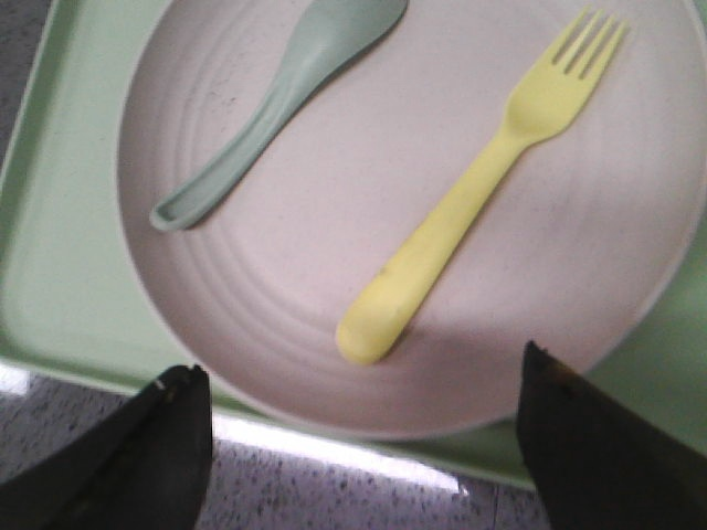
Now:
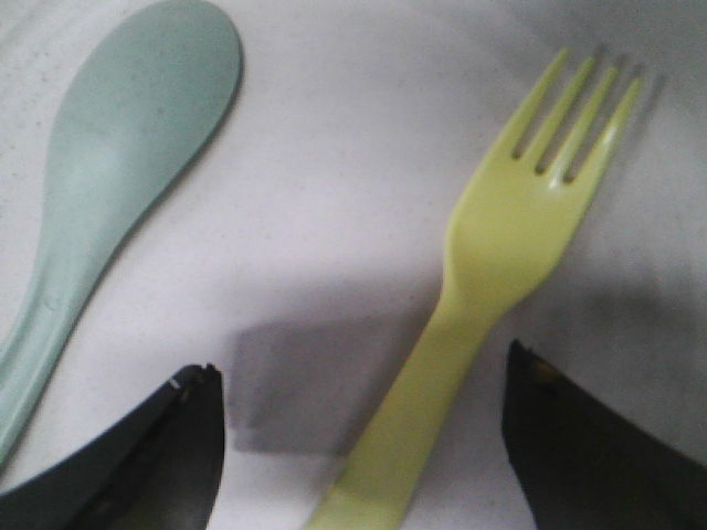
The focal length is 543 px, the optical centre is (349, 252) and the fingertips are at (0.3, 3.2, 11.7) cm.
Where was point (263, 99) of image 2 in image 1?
[415, 22]
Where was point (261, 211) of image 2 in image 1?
[399, 82]
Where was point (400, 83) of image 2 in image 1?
[494, 22]
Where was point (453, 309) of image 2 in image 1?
[502, 141]
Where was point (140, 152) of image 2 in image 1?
[348, 31]
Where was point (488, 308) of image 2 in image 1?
[524, 142]
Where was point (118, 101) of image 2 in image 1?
[344, 2]
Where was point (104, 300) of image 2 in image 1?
[297, 122]
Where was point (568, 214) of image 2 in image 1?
[579, 96]
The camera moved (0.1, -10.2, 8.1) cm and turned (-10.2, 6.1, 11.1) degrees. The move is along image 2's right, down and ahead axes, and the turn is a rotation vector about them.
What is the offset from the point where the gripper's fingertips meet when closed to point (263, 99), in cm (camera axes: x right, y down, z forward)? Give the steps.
In image 1: (415, 22)
Lens distortion: small
Corrected for the turn = (415, 22) rotated by (10.2, -6.1, -11.1) degrees = (301, -105)
Shift in y = -105 - 99 = -204 px
Pixels from centre = -105 - 252 = -357 px
Depth = (focal length × move down - pixels from centre × move ahead) / shift = (543 × (-10.2) - (-357) × 8.1) / (-204) = (-5538.6 - (-2891.7)) / (-204) = -2646.9 / (-204) = 13.0 cm
Right of the camera = (x - centre x) × depth / focal length = (263 - 349) × 13.0 / 543 = -2.1 cm
Down from the camera = (y - centre y) × depth / focal length = (99 - 252) × 13.0 / 543 = -3.7 cm
Offset = (right, down, depth) - fingertips = (-2.1, -3.7, 13.0) - (0.3, 3.2, 11.7) = (-2.4, -6.9, 1.3) cm
If I closed now, would that point be between the fingertips? no
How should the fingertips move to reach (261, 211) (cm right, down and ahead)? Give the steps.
In image 1: (399, 82)
Lens distortion: small
Corrected for the turn = (399, 82) rotated by (10.2, -6.1, -11.1) degrees = (297, -32)
Shift in y = -32 - 211 = -243 px
Pixels from centre = -32 - 252 = -284 px
Depth = (focal length × move down - pixels from centre × move ahead) / shift = (543 × (-10.2) - (-284) × 8.1) / (-243) = (-5538.6 - (-2300.4)) / (-243) = -3238.2 / (-243) = 13.3 cm
Right of the camera = (x - centre x) × depth / focal length = (261 - 349) × 13.3 / 543 = -2.2 cm
Down from the camera = (y - centre y) × depth / focal length = (211 - 252) × 13.3 / 543 = -1.0 cm
Offset = (right, down, depth) - fingertips = (-2.2, -1.0, 13.3) - (0.3, 3.2, 11.7) = (-2.5, -4.2, 1.6) cm
If I closed now, would that point be between the fingertips? no
